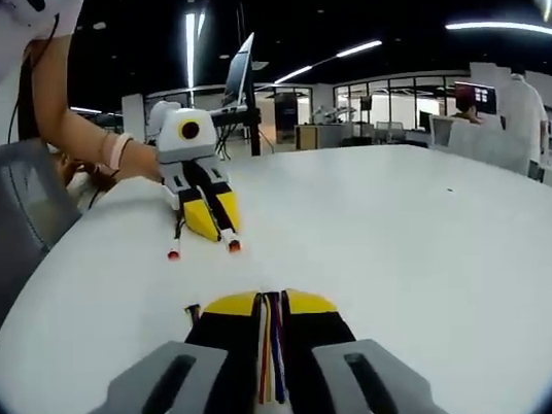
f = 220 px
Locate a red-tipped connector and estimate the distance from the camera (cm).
(234, 246), 18.6 centimetres
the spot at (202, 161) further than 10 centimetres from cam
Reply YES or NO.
YES
